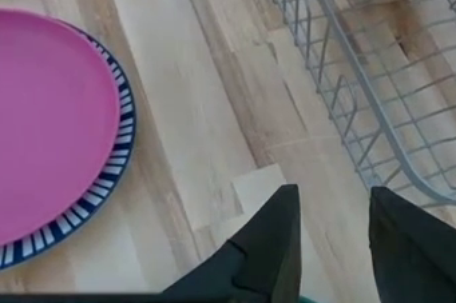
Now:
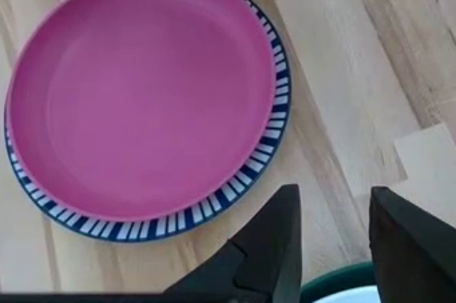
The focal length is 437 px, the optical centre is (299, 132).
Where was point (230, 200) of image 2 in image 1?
[64, 233]
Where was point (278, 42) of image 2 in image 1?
[127, 86]
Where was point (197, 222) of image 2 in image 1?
[26, 256]
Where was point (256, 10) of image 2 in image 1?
[107, 56]
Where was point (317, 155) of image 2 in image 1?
[160, 191]
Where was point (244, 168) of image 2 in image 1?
[81, 201]
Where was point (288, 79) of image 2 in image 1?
[133, 120]
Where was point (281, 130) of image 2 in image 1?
[122, 166]
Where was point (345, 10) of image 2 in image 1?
[195, 62]
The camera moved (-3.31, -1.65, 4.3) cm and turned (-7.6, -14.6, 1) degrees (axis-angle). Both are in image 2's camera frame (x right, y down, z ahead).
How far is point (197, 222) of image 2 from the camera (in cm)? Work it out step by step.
Same point in image 1: (26, 256)
Lens distortion: small
Corrected for the turn = (26, 256) rotated by (7.6, 14.6, -1) degrees = (168, 188)
Disparity in y = 188 - 222 = -34 px
Pixels from centre = 188 - 132 = 56 px
Depth = (focal length · move down - pixels from centre · move ahead) / disparity = (437 · (-1.65) - 56 · 4.3) / (-34) = (-721.05 - 240.8) / (-34) = -961.85 / (-34) = 28.3 cm
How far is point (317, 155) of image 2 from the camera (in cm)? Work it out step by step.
Same point in image 1: (160, 191)
Lens distortion: small
Corrected for the turn = (160, 191) rotated by (7.6, 14.6, -1) degrees = (277, 132)
Disparity in x = 277 - 317 = -40 px
Pixels from centre = 277 - 299 = -22 px
Depth = (focal length · move right - pixels from centre · move ahead) / disparity = (437 · (-3.31) - (-22) · 4.3) / (-40) = (-1446.47 - (-94.6)) / (-40) = -1351.87 / (-40) = 33.8 cm
